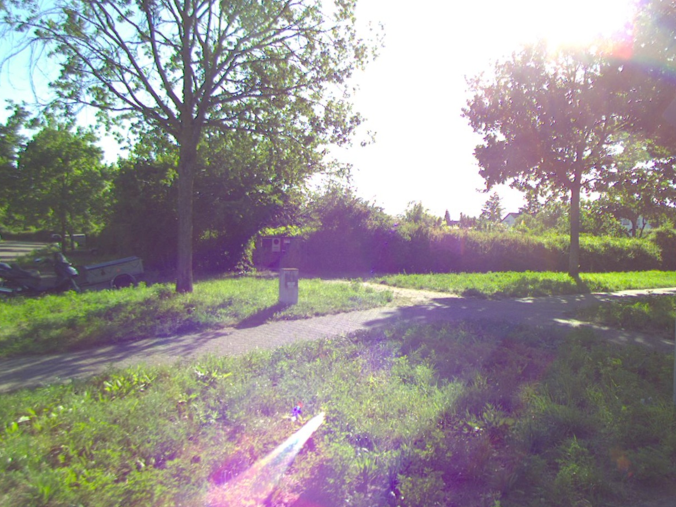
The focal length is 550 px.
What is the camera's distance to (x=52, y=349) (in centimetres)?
760

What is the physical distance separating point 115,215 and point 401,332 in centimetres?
1609

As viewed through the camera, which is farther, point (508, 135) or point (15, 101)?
point (508, 135)

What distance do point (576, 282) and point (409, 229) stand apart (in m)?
8.92

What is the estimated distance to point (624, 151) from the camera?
2060cm

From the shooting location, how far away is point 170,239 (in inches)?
862

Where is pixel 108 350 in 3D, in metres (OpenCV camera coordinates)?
(-3.04, 1.24, 7.59)

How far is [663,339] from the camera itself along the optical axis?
8292 mm

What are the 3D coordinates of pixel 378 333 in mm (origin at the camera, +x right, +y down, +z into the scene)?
(572, 1054, 7511)

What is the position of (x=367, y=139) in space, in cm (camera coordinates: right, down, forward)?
(74, -267, 1340)

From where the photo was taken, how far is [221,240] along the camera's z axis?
2257 cm

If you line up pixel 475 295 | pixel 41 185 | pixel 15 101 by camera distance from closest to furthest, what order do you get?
pixel 15 101 < pixel 475 295 < pixel 41 185

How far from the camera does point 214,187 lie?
65.6 ft

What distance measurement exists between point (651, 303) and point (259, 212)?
1400 centimetres

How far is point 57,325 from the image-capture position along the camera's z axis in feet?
28.0

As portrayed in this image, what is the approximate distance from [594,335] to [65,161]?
87.1 feet

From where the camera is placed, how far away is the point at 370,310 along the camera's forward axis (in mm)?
10365

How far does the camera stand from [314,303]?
34.8 feet

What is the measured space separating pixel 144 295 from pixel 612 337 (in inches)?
328

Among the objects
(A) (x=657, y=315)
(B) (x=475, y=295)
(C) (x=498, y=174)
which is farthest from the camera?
(C) (x=498, y=174)

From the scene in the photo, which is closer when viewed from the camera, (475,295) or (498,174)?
(475,295)

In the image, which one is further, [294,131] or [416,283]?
[416,283]

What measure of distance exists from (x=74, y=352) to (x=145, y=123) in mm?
6616
